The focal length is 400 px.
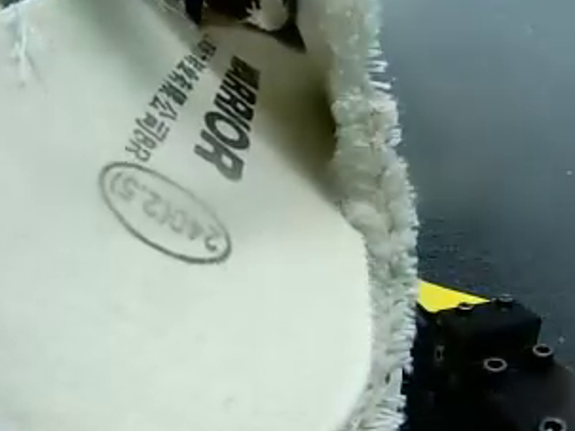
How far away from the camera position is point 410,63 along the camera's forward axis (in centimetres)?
18.3

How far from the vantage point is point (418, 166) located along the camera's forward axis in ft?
0.480

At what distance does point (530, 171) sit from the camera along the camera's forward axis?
0.142m

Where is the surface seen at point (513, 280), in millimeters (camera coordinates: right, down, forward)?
(75, 24, 118)

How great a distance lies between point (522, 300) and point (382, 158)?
0.082 m

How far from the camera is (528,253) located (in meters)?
0.122

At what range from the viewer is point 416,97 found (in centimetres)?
16.8

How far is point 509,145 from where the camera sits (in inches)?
5.91

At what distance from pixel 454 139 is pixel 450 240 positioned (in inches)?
1.89

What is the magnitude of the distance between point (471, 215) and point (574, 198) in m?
0.051

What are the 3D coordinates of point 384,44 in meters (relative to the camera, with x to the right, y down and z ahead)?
(0.052, -0.087, 0.192)

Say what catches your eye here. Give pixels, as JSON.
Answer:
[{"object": "insole", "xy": [114, 259]}]

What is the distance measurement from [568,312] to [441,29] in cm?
16.7

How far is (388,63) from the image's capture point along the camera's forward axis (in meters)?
0.183

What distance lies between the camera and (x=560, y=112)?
0.160 m
